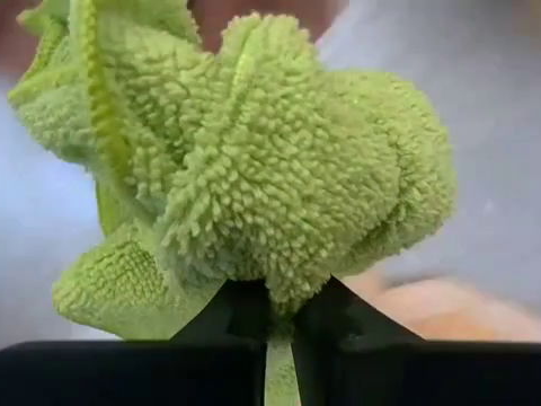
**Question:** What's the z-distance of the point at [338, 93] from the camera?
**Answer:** 86 mm

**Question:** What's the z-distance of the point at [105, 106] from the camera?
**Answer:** 75 mm

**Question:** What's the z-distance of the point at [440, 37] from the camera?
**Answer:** 240 mm

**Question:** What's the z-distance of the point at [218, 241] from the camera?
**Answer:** 77 mm

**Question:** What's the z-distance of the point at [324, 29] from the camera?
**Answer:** 223 mm

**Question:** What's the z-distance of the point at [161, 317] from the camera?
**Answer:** 107 mm

